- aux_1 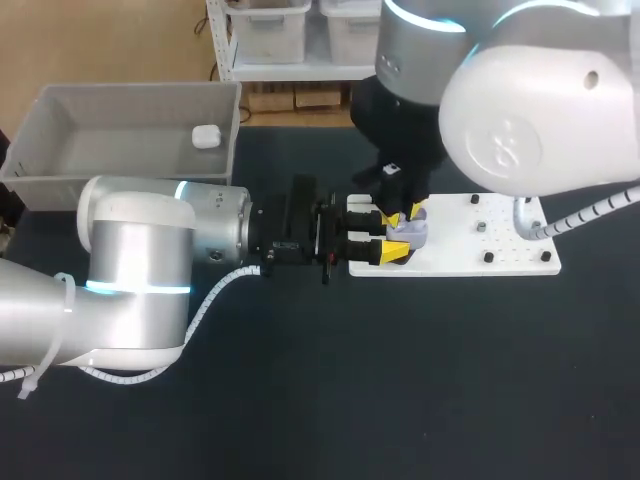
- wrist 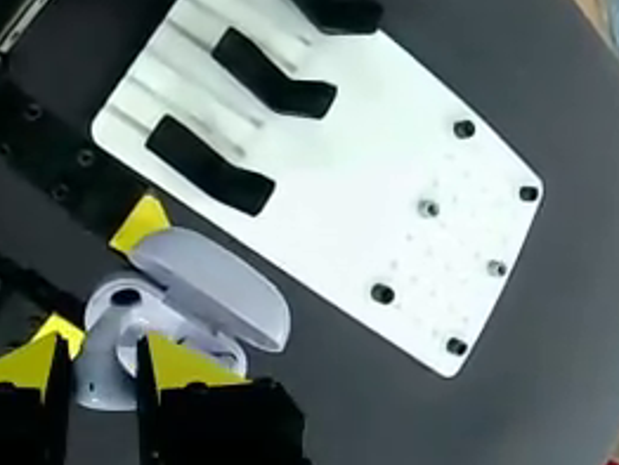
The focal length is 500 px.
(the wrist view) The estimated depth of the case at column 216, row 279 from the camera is 125 mm.
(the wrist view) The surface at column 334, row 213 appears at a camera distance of 298 mm.
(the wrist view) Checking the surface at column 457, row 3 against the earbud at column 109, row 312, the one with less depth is the earbud at column 109, row 312.
